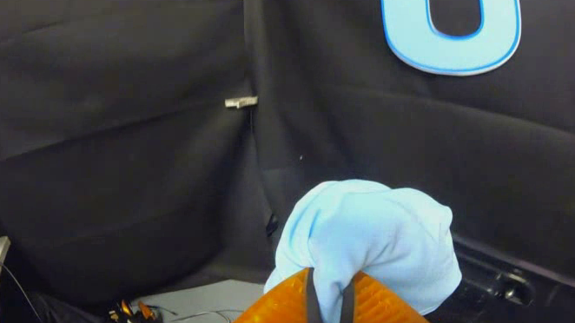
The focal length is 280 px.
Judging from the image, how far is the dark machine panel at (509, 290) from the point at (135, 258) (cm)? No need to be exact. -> 116 cm
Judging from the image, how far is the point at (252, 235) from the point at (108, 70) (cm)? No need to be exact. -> 83 cm
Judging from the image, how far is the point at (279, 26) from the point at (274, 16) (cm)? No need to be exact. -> 5 cm
